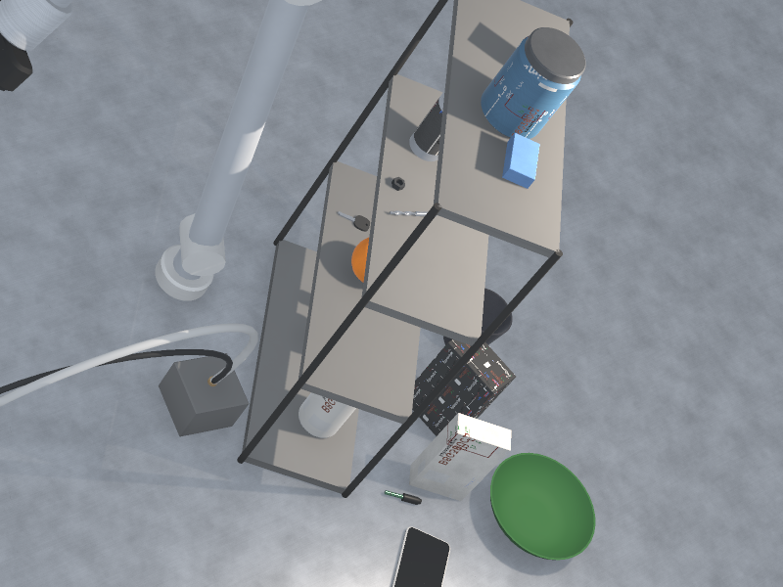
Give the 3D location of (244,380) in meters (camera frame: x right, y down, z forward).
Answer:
(-0.220, 0.129, 2.904)

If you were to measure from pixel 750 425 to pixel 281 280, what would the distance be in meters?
0.872

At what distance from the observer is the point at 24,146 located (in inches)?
116.79

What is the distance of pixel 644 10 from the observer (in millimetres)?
3827

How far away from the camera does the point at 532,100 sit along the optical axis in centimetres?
240.9

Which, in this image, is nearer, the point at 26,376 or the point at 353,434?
the point at 26,376

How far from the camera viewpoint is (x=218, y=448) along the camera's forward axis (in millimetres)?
2816

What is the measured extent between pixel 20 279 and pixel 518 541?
84.2 centimetres

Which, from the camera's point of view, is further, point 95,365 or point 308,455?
point 308,455

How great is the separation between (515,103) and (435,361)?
0.620 metres

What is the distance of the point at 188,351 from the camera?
8.473 feet

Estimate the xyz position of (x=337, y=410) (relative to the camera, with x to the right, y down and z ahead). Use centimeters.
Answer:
(-7.9, 17.0, 282.1)

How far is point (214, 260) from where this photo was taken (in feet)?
9.401

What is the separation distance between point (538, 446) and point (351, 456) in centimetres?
34.9

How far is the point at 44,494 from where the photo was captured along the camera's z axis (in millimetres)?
2650

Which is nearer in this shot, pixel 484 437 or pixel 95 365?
pixel 95 365

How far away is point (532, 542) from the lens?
9.734 ft
